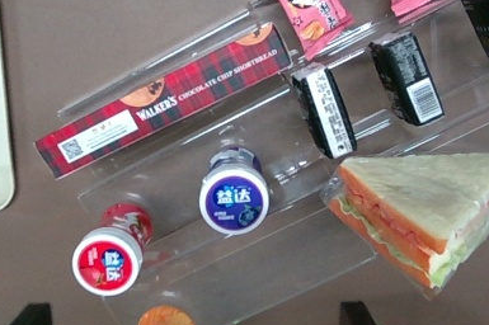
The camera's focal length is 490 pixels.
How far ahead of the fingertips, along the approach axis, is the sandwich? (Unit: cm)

16.3

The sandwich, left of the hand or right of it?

right

